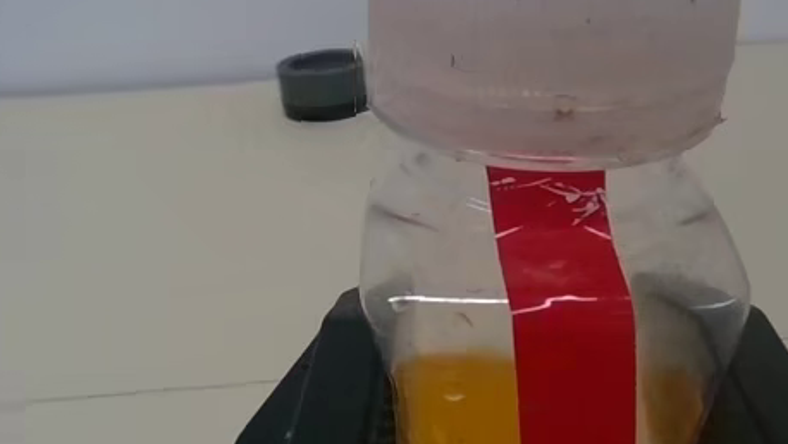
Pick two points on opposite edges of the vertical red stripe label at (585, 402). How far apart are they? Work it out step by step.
True size: about 1.1 cm
Edges: (520, 408), (635, 399)
Size in pixels = sqrt((635 - 520)^2 + (408 - 399)^2) = 115 px
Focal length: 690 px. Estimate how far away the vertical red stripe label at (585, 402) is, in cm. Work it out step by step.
Distance = focal length * true size / size in pixels = 690 * 1.1 / 115 = 6.6 cm
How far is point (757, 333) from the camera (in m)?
0.074
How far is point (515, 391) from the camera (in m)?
0.062
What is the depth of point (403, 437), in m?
0.070
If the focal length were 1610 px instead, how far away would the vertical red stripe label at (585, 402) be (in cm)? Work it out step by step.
Distance = focal length * true size / size in pixels = 1610 * 1.1 / 115 = 15.4 cm
